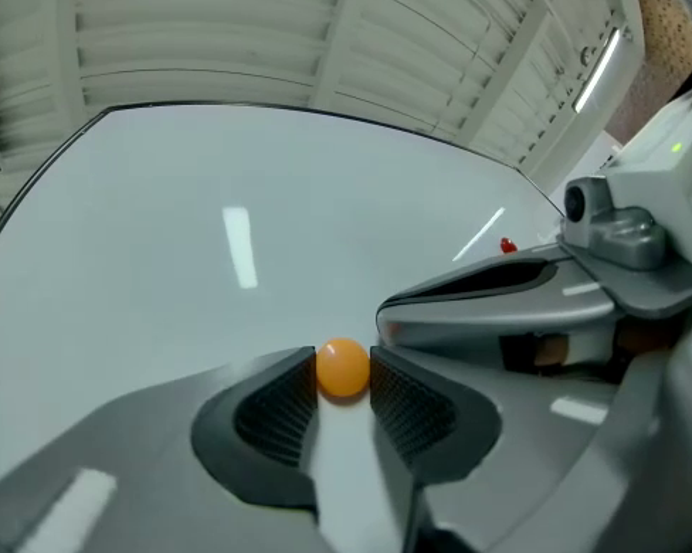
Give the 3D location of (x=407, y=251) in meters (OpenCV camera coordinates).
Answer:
(0.053, -0.021, 0.181)

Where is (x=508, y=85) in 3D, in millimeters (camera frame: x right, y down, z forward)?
(1455, -1586, 1162)

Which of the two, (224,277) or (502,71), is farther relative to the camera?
(502,71)

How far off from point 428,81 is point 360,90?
58.6cm

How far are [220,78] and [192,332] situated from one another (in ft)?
5.18

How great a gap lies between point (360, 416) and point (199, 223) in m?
0.16

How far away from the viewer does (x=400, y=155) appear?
0.30 metres

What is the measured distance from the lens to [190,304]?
0.348 ft

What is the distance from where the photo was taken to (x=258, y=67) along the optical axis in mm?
872

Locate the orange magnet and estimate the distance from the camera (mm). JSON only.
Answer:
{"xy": [342, 367], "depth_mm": 110}

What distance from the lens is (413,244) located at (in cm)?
18.8

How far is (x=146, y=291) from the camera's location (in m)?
0.10

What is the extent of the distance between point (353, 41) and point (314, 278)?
1.63 meters

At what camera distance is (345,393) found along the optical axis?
0.11m

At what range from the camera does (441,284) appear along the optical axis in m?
0.11

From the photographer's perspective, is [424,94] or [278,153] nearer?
[278,153]

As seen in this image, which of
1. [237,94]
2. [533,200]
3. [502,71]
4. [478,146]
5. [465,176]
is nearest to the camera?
[465,176]

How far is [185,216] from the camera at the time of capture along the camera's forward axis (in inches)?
5.20
